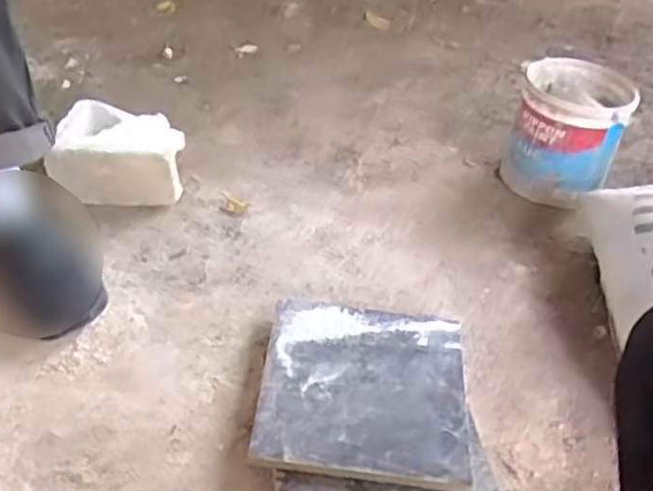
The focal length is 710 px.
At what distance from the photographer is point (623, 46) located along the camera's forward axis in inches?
67.62

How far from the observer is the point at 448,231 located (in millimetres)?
1122

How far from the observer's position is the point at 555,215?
3.878ft

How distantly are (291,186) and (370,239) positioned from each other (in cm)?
15.3

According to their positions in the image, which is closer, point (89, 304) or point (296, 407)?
point (296, 407)

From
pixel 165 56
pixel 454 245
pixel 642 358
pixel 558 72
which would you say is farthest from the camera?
pixel 165 56

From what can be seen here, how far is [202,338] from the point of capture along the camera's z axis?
93.2 centimetres

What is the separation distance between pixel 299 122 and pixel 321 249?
0.888ft

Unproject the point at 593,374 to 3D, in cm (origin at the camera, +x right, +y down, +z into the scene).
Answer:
(34.8, 16.9, 93.5)

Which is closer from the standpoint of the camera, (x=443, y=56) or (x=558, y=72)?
(x=558, y=72)

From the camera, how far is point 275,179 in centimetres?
115.0

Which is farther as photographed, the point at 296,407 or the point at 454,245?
the point at 454,245

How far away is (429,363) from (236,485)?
28.0 centimetres

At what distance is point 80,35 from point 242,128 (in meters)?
0.534

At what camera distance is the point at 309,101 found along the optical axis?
4.314ft

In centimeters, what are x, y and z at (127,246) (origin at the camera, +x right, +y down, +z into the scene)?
(-28.6, 0.2, 102.5)

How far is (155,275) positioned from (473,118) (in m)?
0.692

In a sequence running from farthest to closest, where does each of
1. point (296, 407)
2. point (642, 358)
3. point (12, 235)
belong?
1. point (12, 235)
2. point (296, 407)
3. point (642, 358)

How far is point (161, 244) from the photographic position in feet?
3.427

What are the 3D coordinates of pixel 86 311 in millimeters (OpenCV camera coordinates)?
(-323, 89, 962)

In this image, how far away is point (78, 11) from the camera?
1.531 m

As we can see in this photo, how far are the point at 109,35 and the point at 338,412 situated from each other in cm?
106.5

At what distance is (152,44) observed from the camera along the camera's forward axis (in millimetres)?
1474
